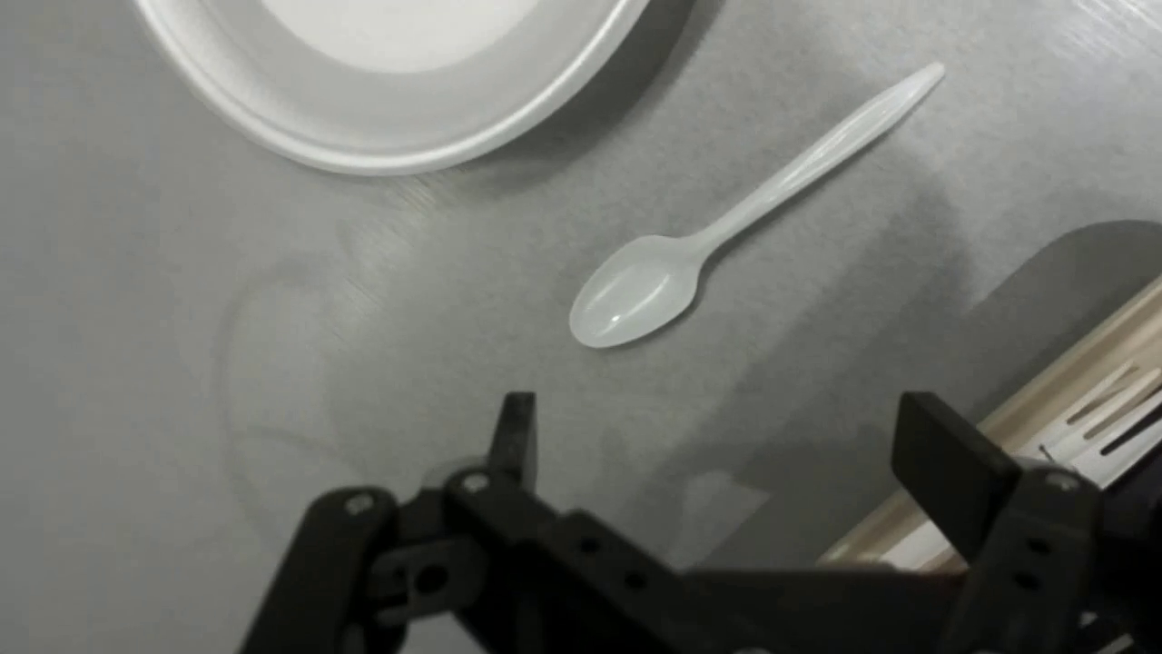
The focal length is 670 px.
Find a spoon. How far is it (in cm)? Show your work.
Pixel: (639, 292)
Endpoints: (572, 333), (918, 102)
Size in the image = √((918 - 572)² + (333 - 102)²) = 416 px
Physical size ≈ 13.3 cm
Depth = focal length · physical size / size in the image = 670 · 13.3 / 416 = 21.4 cm
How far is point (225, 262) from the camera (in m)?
0.293
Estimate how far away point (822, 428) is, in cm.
23.4
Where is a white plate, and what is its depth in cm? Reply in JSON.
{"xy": [381, 87], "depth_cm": 23.6}
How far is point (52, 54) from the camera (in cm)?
29.0
